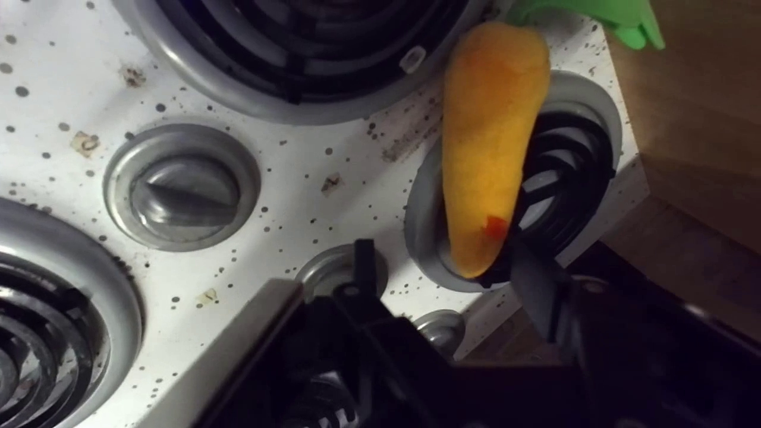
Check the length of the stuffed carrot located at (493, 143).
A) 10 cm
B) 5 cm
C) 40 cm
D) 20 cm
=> A)
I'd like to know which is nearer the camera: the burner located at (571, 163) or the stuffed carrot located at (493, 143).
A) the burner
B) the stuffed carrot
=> B)
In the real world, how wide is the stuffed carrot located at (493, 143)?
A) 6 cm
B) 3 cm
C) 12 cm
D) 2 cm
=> B)
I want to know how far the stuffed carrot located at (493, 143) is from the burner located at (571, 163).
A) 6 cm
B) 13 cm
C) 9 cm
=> C)
